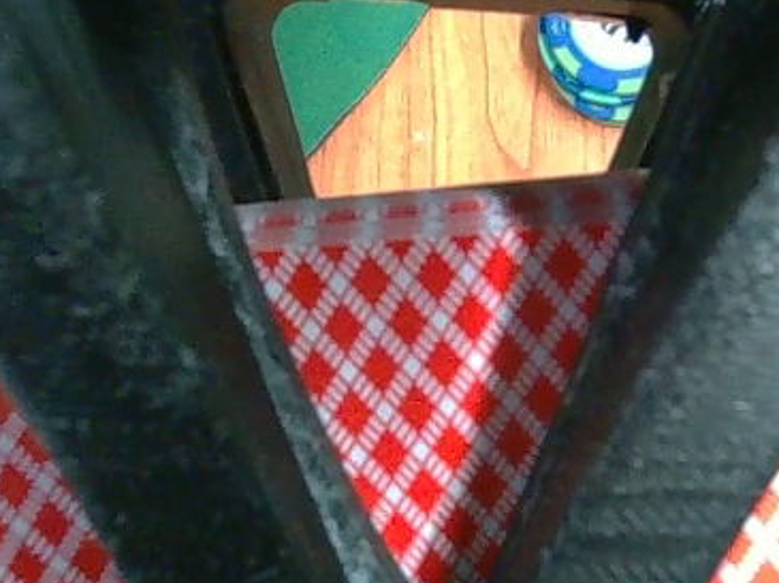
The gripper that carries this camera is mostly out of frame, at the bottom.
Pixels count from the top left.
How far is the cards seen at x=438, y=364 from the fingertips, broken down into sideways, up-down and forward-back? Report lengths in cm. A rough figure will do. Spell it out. left by one centimetre, up by four centimetres, back by three centimetres
